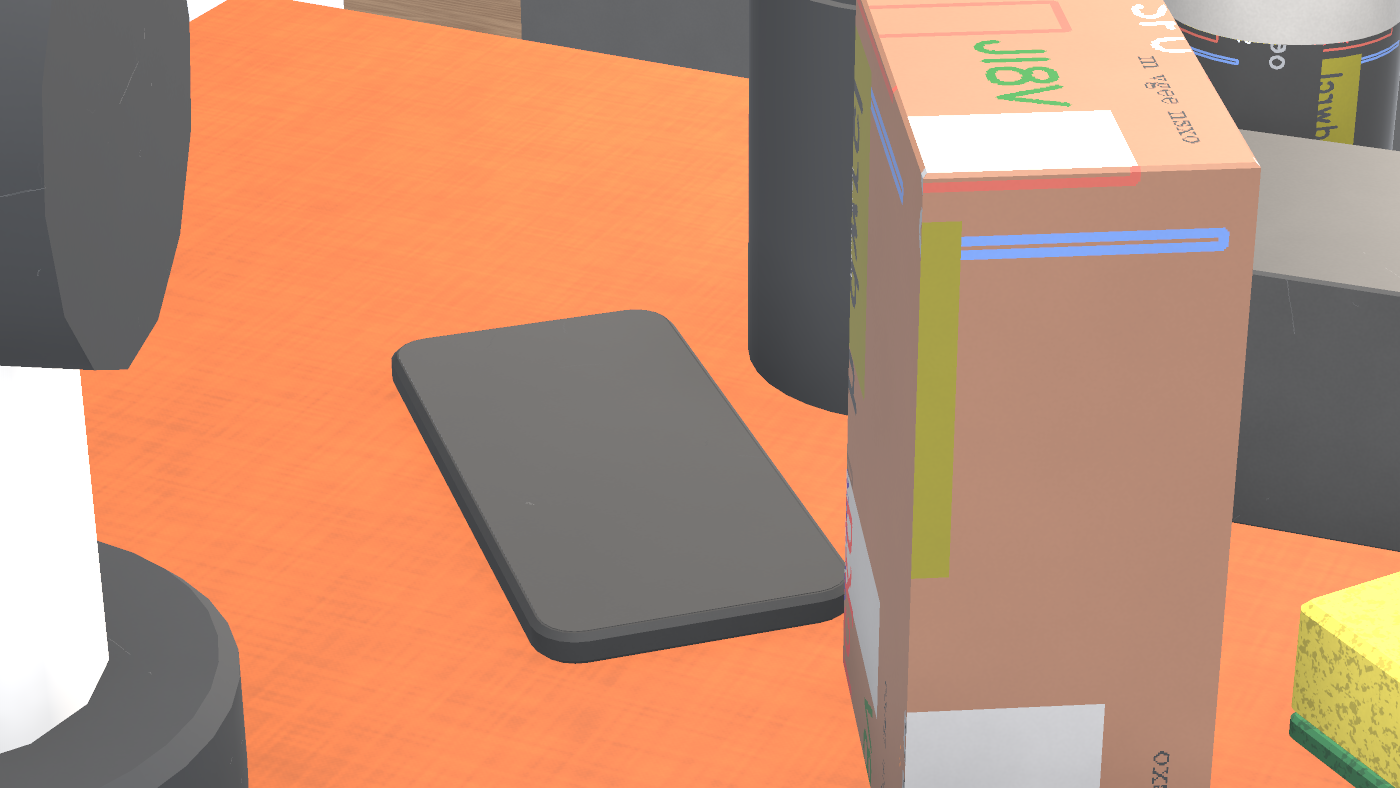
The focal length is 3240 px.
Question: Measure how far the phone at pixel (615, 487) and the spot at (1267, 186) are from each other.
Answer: 17.6 cm

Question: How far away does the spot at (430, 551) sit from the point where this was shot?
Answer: 77.1 cm

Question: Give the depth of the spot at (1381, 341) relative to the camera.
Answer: 74.7 cm

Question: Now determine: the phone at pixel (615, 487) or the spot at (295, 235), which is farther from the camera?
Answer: the spot at (295, 235)

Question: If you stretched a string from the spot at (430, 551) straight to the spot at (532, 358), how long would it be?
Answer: 8.9 cm

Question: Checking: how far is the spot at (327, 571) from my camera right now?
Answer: 76.3 cm

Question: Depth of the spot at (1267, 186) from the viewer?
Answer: 79.5 cm

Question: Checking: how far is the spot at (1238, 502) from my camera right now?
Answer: 77.9 cm

